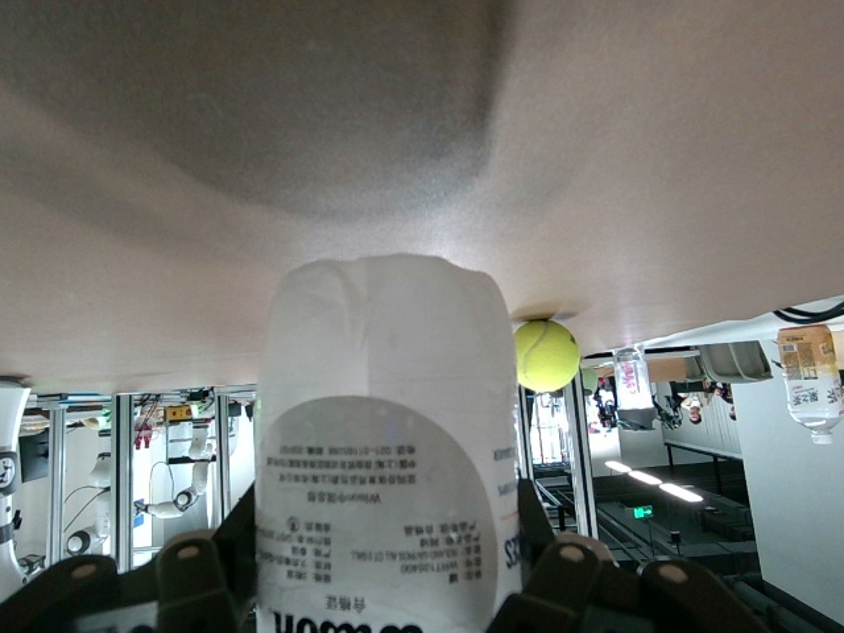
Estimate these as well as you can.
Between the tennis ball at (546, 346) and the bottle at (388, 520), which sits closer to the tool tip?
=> bottle
